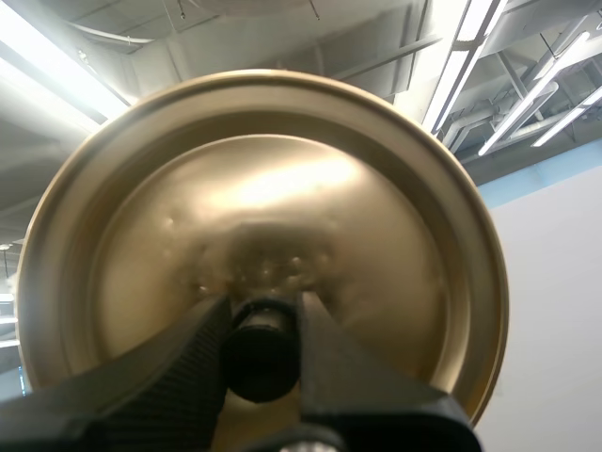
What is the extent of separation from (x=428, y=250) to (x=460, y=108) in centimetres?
528.2

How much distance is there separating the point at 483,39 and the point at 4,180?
303.5 cm

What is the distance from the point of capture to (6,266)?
3.515 m

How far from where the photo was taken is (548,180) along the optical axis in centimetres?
535.4

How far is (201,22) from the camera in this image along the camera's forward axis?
2.033 metres

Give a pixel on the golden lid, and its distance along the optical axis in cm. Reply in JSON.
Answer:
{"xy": [274, 217], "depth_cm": 14.1}

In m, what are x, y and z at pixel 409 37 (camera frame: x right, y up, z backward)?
(0.612, 1.129, -2.182)

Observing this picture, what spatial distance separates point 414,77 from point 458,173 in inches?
112.74

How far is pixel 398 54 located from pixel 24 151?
7.541 feet

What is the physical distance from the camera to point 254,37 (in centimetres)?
196.8

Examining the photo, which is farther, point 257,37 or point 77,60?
point 257,37

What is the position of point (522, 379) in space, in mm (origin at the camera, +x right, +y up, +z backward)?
(290, -209, -489)

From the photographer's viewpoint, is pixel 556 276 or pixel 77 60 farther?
pixel 77 60

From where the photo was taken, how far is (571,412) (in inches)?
18.67

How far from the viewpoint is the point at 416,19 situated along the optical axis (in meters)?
2.049

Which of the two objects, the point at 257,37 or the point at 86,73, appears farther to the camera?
the point at 257,37

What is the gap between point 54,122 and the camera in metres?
1.961

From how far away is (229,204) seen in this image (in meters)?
0.141
